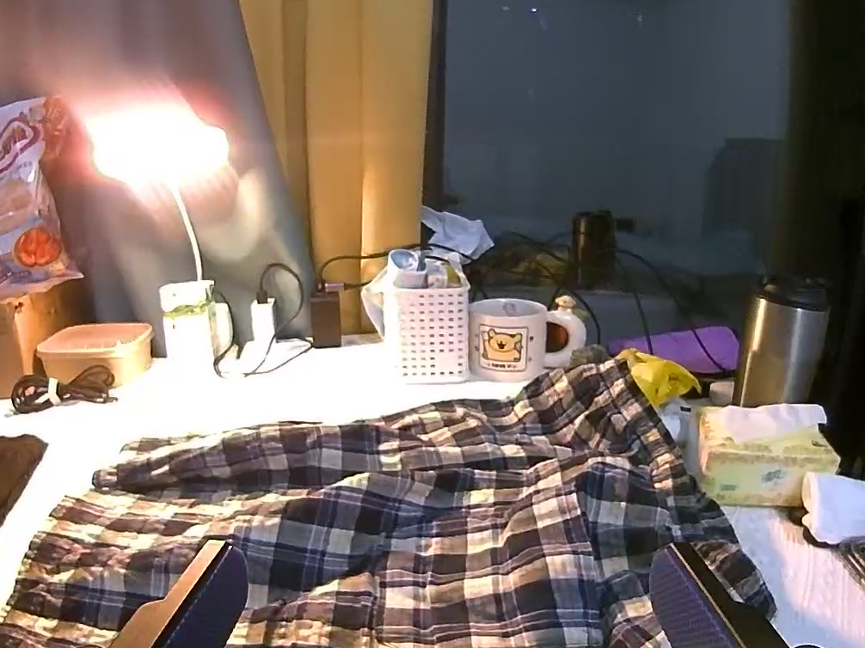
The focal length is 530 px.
one word, left or right: which side of the tan container near (121, 346) is the white basket near (422, 320) on in the picture?
right

To bring the mug to the tan container near (121, 346), should the robot move it toward the left or the right side of the image?
left

Is the 4.7 in opening of the gripper too small for the white basket near (422, 320)? Answer yes or no.
no

